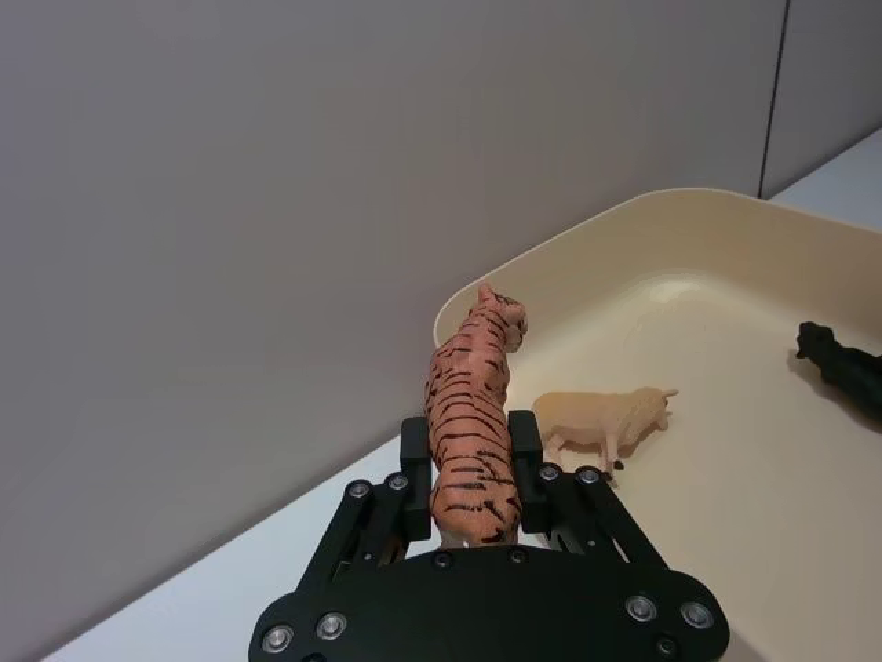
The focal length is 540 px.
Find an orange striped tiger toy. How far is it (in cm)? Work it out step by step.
Position in the image: (470, 428)
Endpoints: (426, 414), (506, 417)
Size in pixels = sqrt((506 - 426)**2 + (417 - 414)**2) = 80 px
Physical size ~ 2.4 cm
Depth = focal length * physical size / size in pixels = 540 * 2.4 / 80 = 16.2 cm
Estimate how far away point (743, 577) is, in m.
0.252
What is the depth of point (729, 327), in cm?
38.7
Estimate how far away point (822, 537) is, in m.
0.265
